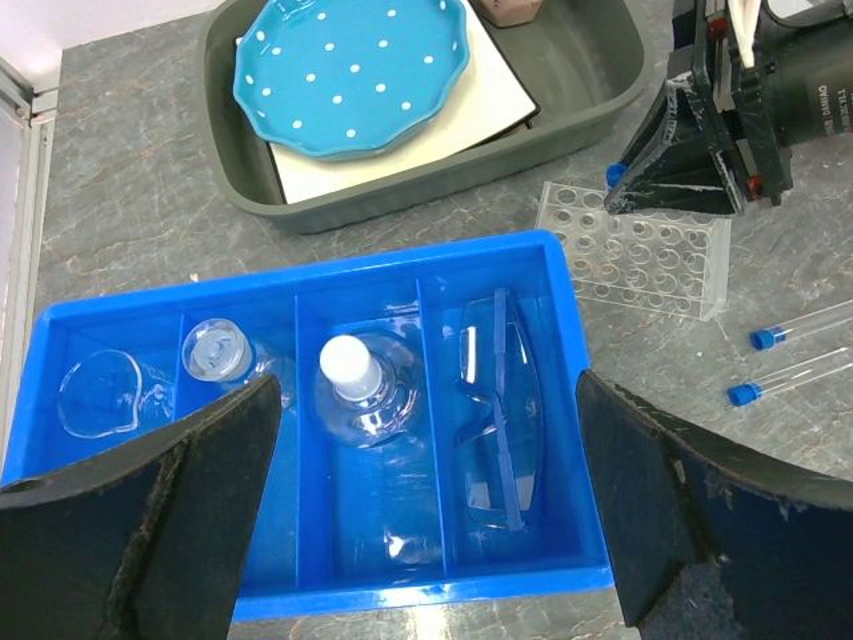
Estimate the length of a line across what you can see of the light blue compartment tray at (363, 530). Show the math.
Real size ≈ 19.5 cm
Opposite edges: (278, 270), (316, 612)
Size in the image = √((316 - 278)² + (612 - 270)²) = 344 px
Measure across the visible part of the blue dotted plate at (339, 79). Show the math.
Real size ≈ 18.4 cm
Opposite edges: (235, 80), (455, 80)
Size in the image = 455 - 235 = 220 px
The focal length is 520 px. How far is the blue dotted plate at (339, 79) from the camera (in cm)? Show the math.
Distance = focal length · real size / size in the image = 520 · 18.4 / 220 = 43.5 cm
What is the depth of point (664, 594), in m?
0.09
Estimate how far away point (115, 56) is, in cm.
55.6
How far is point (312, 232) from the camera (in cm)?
43.1
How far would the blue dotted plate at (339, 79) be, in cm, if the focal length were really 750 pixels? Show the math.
Distance = focal length · real size / size in the image = 750 · 18.4 / 220 = 62.7 cm
